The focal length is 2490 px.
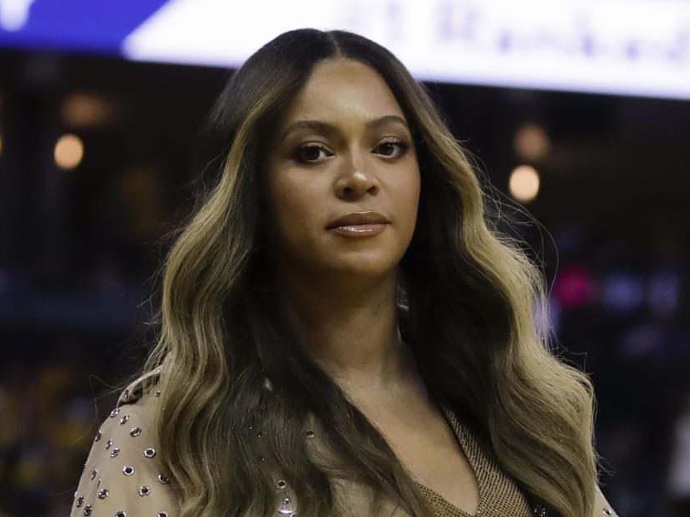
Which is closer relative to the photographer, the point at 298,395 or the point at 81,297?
the point at 298,395

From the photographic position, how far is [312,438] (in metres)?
4.18

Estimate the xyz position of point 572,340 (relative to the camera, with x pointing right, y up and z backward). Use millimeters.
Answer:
(1370, -491, -14976)

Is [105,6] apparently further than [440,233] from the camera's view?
Yes

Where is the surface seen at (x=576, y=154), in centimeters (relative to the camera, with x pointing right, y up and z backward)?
(168, 75, -1804)

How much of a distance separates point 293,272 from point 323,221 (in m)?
0.25

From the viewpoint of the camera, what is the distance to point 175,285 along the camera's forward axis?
4279mm

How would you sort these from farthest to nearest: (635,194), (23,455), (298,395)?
1. (635,194)
2. (23,455)
3. (298,395)

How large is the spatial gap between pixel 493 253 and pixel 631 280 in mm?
11769

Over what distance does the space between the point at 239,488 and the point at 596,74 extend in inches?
257

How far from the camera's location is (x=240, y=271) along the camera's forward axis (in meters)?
4.36

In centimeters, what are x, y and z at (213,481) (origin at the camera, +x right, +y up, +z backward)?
(-21, -35, -390)

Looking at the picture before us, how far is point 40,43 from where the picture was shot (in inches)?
380

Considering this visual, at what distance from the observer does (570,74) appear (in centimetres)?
1017

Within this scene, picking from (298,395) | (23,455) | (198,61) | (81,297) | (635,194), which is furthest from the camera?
(635,194)

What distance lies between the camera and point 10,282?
49.6ft

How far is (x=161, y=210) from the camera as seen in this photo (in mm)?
16180

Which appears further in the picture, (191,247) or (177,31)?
(177,31)

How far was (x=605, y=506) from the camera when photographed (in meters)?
4.66

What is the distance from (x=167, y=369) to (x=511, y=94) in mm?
8654

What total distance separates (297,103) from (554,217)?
529 inches

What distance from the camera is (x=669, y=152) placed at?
16643 mm

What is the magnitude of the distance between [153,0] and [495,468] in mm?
5406
